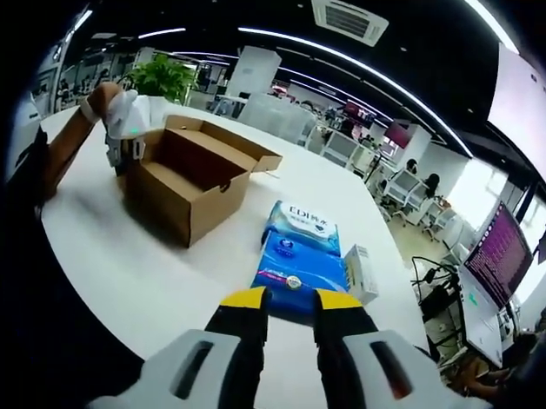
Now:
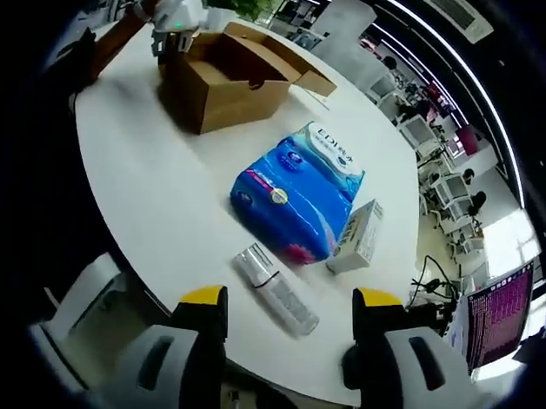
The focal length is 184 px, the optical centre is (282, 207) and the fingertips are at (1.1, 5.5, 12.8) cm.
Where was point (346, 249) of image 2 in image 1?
[355, 293]
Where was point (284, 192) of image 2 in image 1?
[296, 276]
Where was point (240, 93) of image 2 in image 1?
[215, 199]
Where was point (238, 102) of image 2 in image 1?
[215, 208]
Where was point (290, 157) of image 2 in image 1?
[283, 245]
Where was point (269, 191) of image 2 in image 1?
[284, 282]
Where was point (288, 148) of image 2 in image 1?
[276, 238]
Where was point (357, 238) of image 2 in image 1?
[359, 281]
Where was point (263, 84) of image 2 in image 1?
[230, 183]
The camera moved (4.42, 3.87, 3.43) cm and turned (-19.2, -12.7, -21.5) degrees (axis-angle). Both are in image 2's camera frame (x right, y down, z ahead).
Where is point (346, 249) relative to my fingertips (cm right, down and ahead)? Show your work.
Same point in image 1: (355, 293)
Lens distortion: large, but it has little effect on this depth
Without the rotation = (355, 293) rotated by (19.2, 12.7, 21.5) degrees = (368, 258)
Parallax in x = 368 - 346 = 22 px
Pixels from centre = 368 - 282 = 86 px
Depth = (focal length * move right - pixels from centre * move ahead) / parallax = (184 * 4.42 - 86 * 3.43) / 22 = (813.28 - 294.98) / 22 = 518.3 / 22 = 23.6 cm
Right of the camera ≈ 8.7 cm
Down from the camera ≈ 5.7 cm
Offset = (right, down, depth) - fingertips = (8.7, 5.7, 23.6) - (1.1, 5.5, 12.8) = (7.6, 0.2, 10.8) cm
If I closed now, would that point be between the fingertips? no
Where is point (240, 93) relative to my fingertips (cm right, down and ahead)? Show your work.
Same point in image 1: (215, 199)
Lens distortion: too large to triangulate
Depth ≈ 22.1 cm
Right of the camera ≈ -6.0 cm
Down from the camera ≈ -16.3 cm
Offset = (right, down, depth) - fingertips = (-6.0, -16.3, 22.1) - (1.1, 5.5, 12.8) = (-7.1, -21.8, 9.3) cm
If I closed now, would that point be between the fingertips? no
